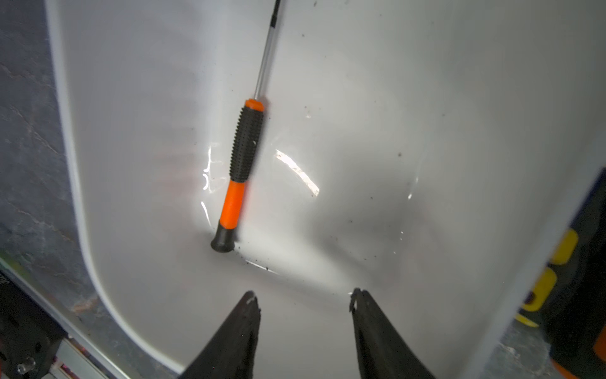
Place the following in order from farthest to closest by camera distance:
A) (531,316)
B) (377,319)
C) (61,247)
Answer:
(61,247) → (531,316) → (377,319)

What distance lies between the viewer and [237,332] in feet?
0.259

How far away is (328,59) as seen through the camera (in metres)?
0.119

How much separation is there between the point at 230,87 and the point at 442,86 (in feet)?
0.394

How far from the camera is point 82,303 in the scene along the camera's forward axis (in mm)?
189

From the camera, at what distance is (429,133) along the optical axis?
4.59 inches

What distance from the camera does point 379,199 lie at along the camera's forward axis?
5.10 inches

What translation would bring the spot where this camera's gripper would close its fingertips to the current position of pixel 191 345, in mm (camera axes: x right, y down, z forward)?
(-57, 25, 12)

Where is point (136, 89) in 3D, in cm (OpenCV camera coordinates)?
(-8.2, -4.3, 10.3)

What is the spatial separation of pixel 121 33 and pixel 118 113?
32 mm

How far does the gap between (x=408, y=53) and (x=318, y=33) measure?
48 millimetres

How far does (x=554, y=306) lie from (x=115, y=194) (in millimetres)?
223

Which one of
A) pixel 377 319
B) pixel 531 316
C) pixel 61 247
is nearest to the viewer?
pixel 377 319

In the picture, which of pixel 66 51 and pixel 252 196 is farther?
pixel 252 196

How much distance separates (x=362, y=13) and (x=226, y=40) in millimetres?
78

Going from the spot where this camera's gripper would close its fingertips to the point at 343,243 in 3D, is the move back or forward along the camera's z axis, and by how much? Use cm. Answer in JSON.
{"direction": "forward", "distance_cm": 4.1}

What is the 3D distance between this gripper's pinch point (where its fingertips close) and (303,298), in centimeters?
4.9

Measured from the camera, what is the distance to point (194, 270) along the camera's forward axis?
135 millimetres

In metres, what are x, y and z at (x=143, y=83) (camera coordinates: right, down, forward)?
(-0.080, -0.047, 0.105)

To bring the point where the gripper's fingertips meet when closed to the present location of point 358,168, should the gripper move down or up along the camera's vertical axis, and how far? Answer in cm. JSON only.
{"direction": "up", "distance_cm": 6.0}

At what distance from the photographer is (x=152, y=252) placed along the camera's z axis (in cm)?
12.5

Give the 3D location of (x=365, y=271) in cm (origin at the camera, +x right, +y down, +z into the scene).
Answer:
(4.0, 5.2, 13.7)

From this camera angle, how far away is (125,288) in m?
0.112

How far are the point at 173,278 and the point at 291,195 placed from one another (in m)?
0.084

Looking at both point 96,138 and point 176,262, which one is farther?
point 176,262

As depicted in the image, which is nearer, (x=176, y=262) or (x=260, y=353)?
(x=260, y=353)

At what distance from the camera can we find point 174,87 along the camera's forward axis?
0.118 m
